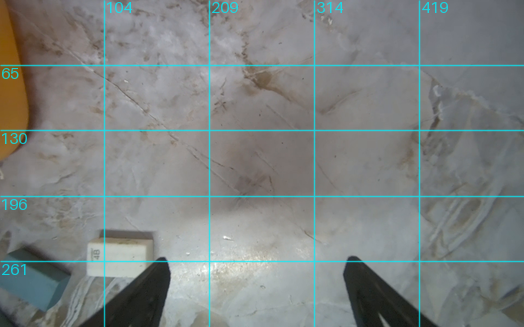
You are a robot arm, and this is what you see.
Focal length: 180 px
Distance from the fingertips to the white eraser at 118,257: 11.1 centimetres.
